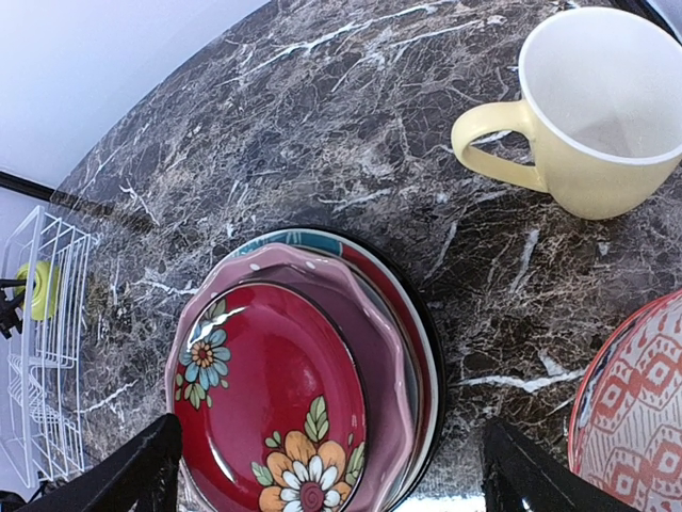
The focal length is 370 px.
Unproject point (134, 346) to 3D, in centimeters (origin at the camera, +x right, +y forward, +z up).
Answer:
(-23.5, 38.7, -10.7)

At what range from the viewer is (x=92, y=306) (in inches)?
18.67

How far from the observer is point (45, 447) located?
54.3 centimetres

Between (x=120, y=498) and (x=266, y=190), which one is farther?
(x=266, y=190)

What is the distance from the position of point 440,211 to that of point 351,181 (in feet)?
0.249

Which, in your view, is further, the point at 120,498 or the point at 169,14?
the point at 169,14

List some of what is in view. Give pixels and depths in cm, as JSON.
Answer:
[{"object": "top plate", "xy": [273, 395], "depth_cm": 20.4}, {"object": "mug", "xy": [607, 128], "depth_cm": 16.8}]

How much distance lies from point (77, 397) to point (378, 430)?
1.810 feet

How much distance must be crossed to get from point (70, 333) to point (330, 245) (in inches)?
21.49

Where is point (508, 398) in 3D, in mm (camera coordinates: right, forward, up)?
(105, 187, -83)

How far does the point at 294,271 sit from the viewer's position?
216 millimetres

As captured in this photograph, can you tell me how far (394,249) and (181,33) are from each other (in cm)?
48.7

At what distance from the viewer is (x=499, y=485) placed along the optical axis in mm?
80

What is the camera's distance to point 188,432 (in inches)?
8.92

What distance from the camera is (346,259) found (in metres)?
0.223

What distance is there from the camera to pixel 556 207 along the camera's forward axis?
0.636ft

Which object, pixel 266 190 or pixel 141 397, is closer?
pixel 266 190

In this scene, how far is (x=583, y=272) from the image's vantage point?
17.9cm
